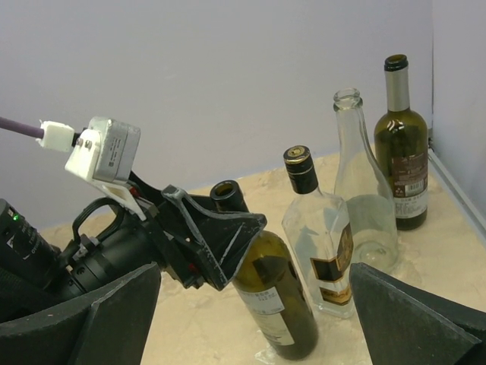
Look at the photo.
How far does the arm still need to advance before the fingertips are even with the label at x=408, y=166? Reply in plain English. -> The approach depth from the fingertips to the label at x=408, y=166 is about 28.8 centimetres.
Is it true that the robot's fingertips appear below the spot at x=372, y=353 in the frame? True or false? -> False.
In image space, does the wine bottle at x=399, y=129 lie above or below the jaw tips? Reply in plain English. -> In the image, the wine bottle at x=399, y=129 is above the jaw tips.
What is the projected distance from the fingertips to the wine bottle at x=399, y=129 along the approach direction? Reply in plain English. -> Moving straight along its axis, the tool tip reaches the level of the wine bottle at x=399, y=129 after 30.4 centimetres.
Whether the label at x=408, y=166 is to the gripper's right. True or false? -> True
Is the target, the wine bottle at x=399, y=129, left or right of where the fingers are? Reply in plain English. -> The wine bottle at x=399, y=129 lies to the gripper's right.
